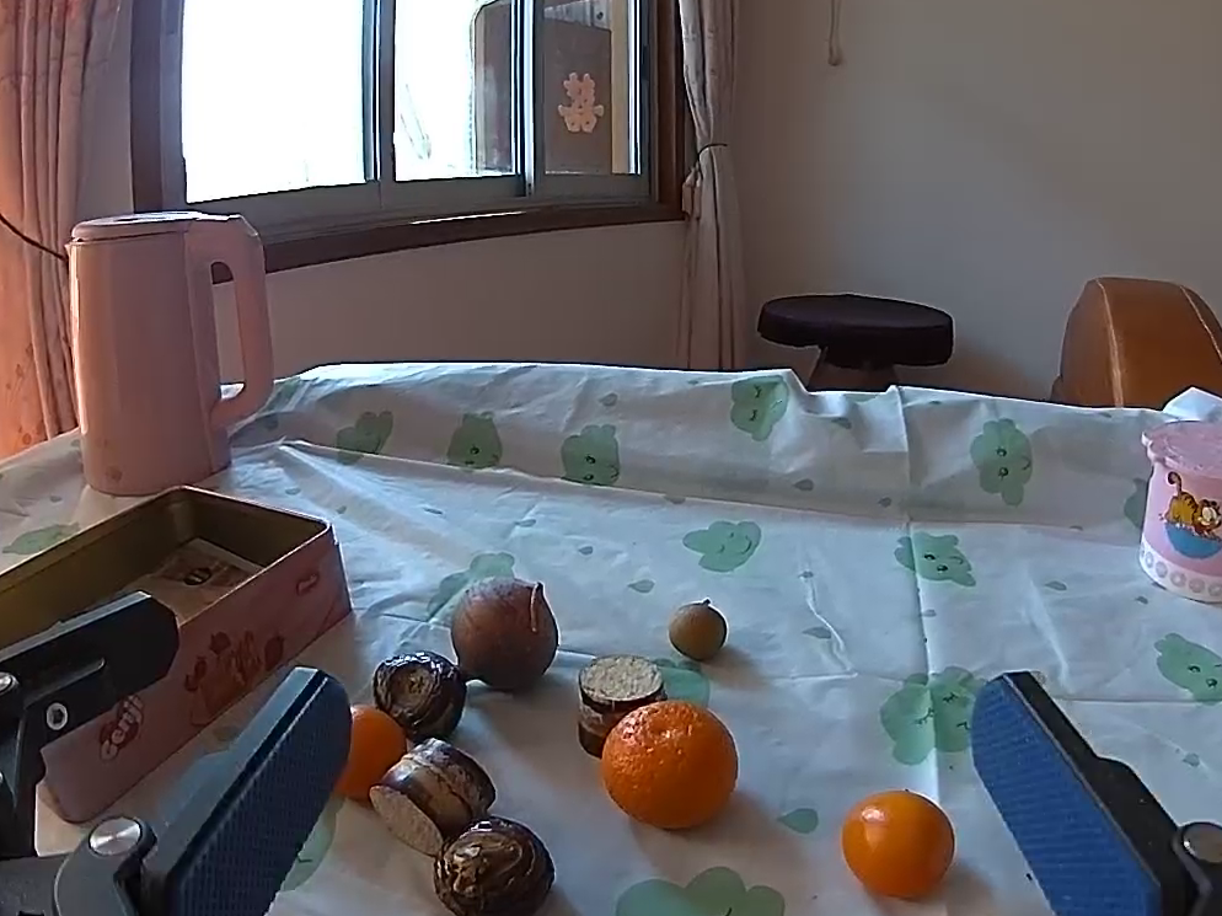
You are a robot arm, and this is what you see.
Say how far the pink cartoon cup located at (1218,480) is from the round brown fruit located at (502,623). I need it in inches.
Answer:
Estimated: 14.9 in.
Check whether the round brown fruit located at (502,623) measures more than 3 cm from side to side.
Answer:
Yes
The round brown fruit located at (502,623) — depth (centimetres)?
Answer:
I'd say 29.7 cm.
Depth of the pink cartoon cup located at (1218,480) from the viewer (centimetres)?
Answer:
33.2 cm, roughly.
